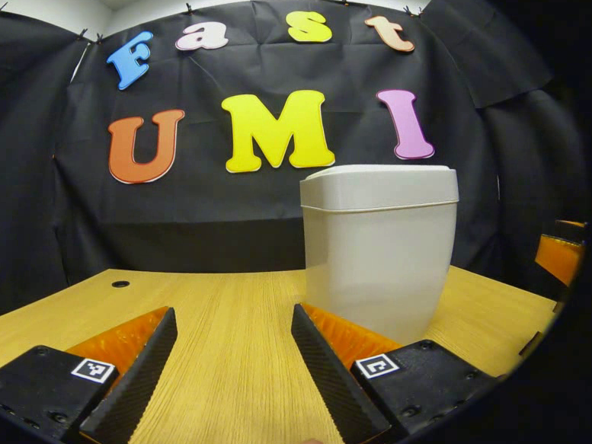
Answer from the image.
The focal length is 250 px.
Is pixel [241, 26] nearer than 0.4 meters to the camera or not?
no
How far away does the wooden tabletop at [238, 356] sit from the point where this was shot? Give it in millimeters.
286 millimeters
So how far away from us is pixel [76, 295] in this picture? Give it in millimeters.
363 millimeters
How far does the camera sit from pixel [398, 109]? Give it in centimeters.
70 centimeters
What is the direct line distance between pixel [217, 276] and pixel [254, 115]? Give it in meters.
0.55 meters
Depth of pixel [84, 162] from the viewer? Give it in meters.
0.57 meters
